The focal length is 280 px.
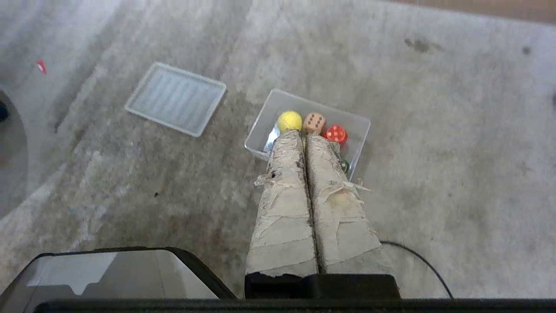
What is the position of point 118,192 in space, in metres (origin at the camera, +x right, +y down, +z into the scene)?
(-0.431, 0.092, 0.747)

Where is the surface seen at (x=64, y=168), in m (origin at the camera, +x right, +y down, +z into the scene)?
(-0.612, 0.029, 0.790)

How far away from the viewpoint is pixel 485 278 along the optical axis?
23.45 inches

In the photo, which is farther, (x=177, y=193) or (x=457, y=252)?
(x=177, y=193)

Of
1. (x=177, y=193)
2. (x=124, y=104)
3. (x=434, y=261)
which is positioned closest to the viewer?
(x=434, y=261)

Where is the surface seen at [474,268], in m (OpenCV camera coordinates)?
(0.429, 0.242, 0.603)

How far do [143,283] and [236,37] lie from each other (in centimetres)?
74.3

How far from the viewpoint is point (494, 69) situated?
76.4 centimetres

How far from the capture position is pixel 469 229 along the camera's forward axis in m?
0.631

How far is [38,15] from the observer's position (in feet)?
3.375

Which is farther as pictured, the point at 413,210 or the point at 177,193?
the point at 177,193

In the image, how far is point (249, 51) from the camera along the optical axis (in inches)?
33.98

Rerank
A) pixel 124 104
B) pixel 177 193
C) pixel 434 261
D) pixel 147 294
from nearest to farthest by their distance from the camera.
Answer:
1. pixel 147 294
2. pixel 434 261
3. pixel 177 193
4. pixel 124 104

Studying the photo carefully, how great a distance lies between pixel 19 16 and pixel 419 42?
1.408 meters

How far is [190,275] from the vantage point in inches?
16.71

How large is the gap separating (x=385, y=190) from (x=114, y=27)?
1.029 metres

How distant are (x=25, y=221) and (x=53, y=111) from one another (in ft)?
1.100

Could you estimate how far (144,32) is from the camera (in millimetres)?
940

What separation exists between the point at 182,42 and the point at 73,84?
1.228 feet

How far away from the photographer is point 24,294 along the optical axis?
1.428 ft

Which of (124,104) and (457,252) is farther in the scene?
(124,104)

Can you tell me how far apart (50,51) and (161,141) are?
23.08 inches

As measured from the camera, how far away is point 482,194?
25.83 inches
